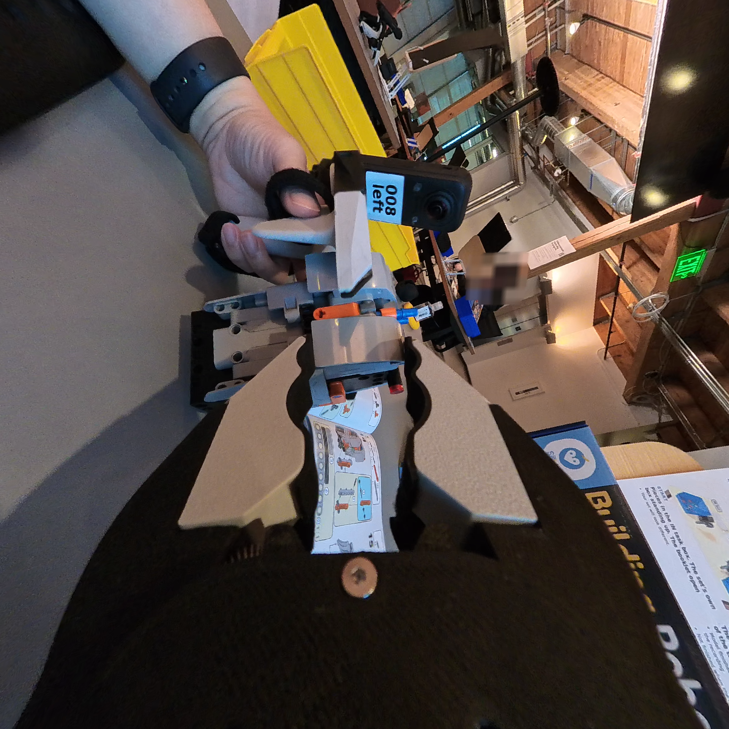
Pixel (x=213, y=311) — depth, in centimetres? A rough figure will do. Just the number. 18
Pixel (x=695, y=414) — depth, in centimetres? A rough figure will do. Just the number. 451
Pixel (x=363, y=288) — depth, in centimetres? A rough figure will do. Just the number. 15
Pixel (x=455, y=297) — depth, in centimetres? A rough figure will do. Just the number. 260
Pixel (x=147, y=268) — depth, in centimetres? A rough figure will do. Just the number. 18
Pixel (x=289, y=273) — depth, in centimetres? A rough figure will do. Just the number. 22
